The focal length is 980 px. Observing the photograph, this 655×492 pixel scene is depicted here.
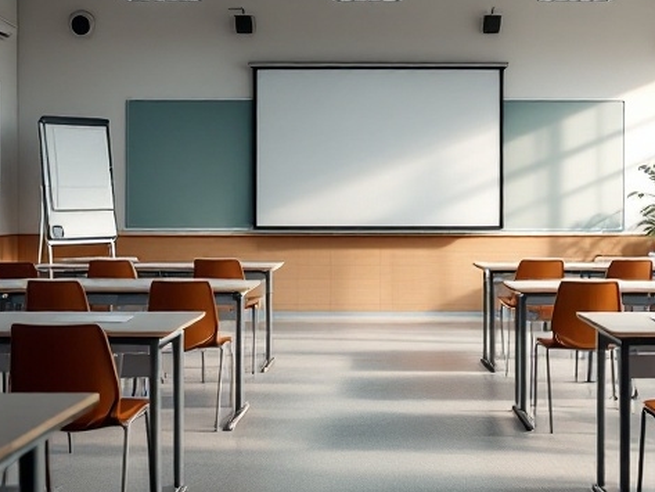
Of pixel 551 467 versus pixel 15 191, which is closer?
pixel 551 467

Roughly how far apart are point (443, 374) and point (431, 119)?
4.09 m

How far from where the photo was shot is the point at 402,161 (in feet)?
34.4

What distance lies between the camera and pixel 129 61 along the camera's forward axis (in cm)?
1060

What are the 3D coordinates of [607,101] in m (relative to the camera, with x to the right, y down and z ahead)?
(3.02, -1.55, 10.45)

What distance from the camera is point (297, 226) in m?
10.6

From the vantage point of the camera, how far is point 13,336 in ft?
11.9

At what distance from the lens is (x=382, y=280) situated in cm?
1065

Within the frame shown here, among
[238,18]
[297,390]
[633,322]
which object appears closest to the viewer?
[633,322]

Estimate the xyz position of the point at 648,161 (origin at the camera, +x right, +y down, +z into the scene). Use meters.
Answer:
(3.49, -0.92, 10.49)

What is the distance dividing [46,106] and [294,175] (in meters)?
2.78

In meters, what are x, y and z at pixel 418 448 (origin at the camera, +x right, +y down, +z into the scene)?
(0.46, 1.01, 4.89)

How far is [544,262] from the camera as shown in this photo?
7.05 m

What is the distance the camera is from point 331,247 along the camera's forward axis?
35.0 ft

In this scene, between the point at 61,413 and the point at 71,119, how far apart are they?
26.2 feet

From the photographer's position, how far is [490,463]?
15.1ft

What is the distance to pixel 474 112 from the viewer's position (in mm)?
10440

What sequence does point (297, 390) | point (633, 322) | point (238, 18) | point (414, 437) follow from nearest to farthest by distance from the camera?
point (633, 322) → point (414, 437) → point (297, 390) → point (238, 18)

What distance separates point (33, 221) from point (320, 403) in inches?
226

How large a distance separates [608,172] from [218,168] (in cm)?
422

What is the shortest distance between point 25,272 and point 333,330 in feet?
11.3

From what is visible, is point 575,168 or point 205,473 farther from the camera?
point 575,168

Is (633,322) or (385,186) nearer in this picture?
(633,322)
